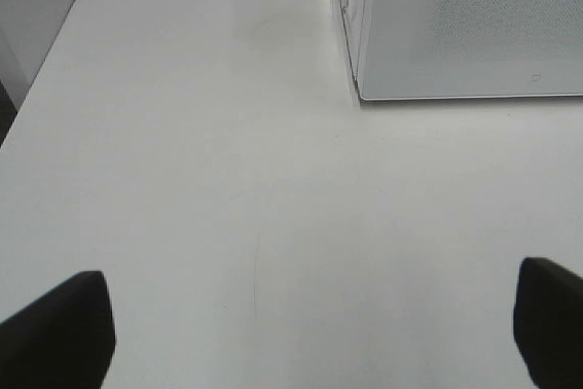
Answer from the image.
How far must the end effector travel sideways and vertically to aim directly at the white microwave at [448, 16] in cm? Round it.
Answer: I'd say 14 cm to the right and 3 cm up.
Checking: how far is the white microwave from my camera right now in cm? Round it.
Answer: Maybe 48 cm.
